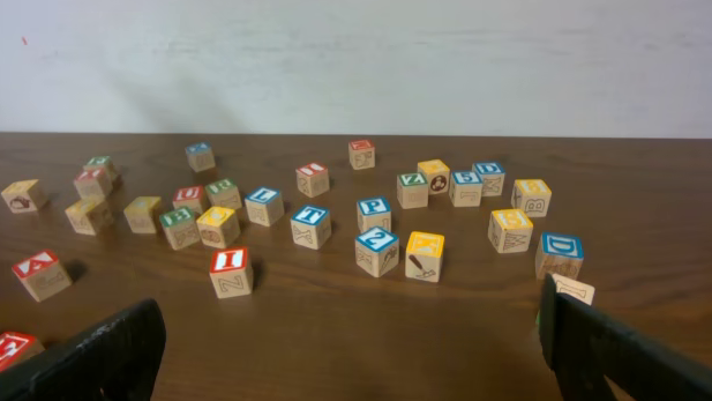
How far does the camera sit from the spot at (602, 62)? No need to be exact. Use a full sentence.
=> The spot at (602, 62) is at a depth of 52 cm.
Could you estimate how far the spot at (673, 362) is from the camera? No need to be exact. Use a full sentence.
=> Measured from the camera, the spot at (673, 362) is 6 cm away.
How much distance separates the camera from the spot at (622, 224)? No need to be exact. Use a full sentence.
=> The spot at (622, 224) appears at a camera distance of 40 cm.
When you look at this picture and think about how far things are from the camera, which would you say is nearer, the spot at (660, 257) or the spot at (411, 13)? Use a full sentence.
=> Of the spot at (411, 13) and the spot at (660, 257), the one nearer the lens is the spot at (660, 257).
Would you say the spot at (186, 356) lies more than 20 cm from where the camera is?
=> yes
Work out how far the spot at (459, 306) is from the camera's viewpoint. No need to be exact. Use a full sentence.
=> From the viewpoint of this photo, the spot at (459, 306) is 31 cm away.
